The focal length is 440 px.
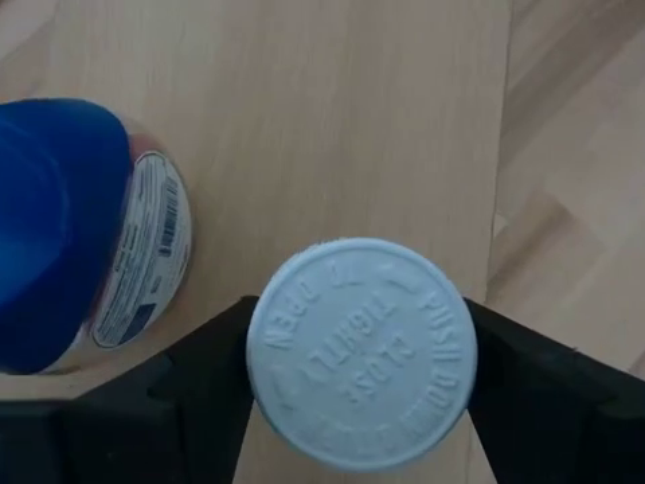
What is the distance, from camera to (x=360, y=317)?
86 millimetres

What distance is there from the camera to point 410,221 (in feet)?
0.583

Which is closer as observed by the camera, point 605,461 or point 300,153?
point 605,461

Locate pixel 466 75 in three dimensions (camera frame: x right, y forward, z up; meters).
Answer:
(0.061, 0.185, 0.070)

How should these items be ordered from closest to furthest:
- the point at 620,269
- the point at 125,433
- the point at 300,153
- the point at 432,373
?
the point at 125,433
the point at 432,373
the point at 300,153
the point at 620,269

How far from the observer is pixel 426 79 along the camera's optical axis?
0.184 metres

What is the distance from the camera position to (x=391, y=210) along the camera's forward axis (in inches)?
7.01

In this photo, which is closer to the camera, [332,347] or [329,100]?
[332,347]

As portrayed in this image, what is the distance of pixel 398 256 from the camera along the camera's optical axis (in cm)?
8.7

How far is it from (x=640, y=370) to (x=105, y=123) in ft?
0.846

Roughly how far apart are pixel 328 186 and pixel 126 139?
85mm

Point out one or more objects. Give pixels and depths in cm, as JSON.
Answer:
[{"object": "blue-capped bottle", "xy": [3, 235], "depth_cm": 8.6}, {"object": "white-capped bottle", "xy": [360, 352], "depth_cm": 8.5}]

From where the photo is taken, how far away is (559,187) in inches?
8.89

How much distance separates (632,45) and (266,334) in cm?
26.3

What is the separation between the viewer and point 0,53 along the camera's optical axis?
0.231 m

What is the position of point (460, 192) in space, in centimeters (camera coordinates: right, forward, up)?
(5.7, 17.9, 2.0)

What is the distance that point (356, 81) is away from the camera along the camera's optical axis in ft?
0.601

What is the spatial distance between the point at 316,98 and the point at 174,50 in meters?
0.064
